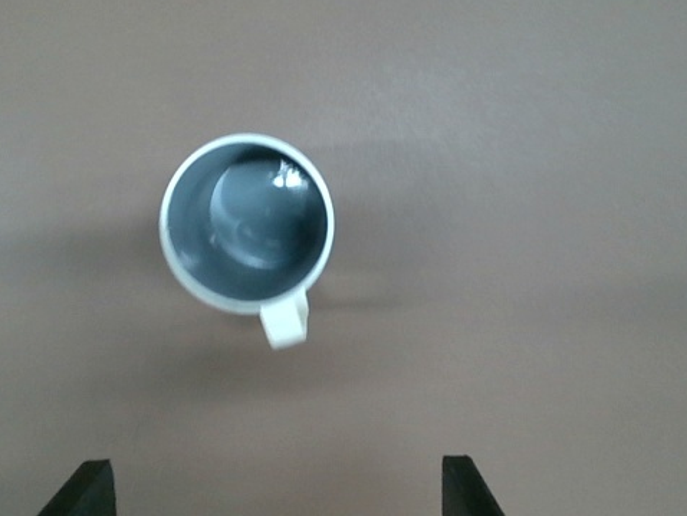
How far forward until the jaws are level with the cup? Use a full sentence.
In the gripper's forward direction, the gap from the tips to the cup measures 203 mm.
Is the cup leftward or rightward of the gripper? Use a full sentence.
To grasp the cup, the jaws have to slide left.
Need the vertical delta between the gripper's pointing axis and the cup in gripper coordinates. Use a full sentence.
For the arm to point straight at the cup, its up/down shift in the gripper's own frame is 68 mm up.
